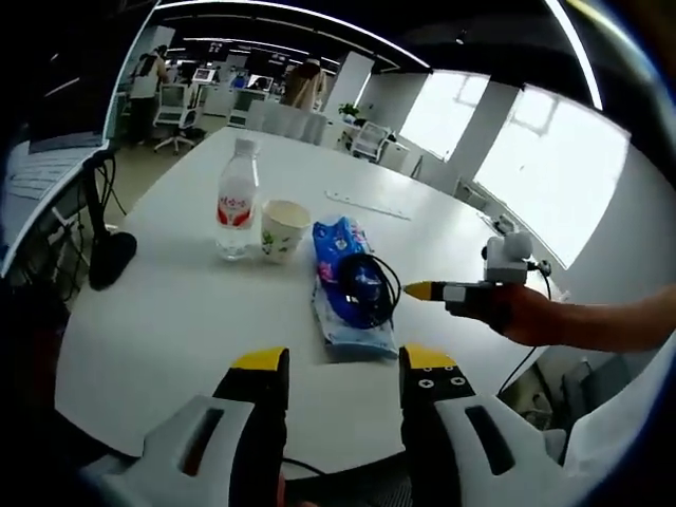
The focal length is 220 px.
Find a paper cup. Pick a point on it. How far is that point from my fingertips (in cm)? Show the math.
Where the fingertips would meet: at (340, 337), depth ≈ 12.4 cm
Paper cup: at (283, 230), depth ≈ 28.7 cm
Ahead = object depth − fingertip depth = 28.7 − 12.4 = 16.3 cm
Right of the fingertips ≈ -7.8 cm
Down from the fingertips ≈ -7.8 cm
Distance = √(ahead² + right² + down²) = √(16.3² + (-7.8)² + (-7.8)²) = 19.7 cm
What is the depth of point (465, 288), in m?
0.26
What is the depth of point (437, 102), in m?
3.28
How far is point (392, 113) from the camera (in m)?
4.45
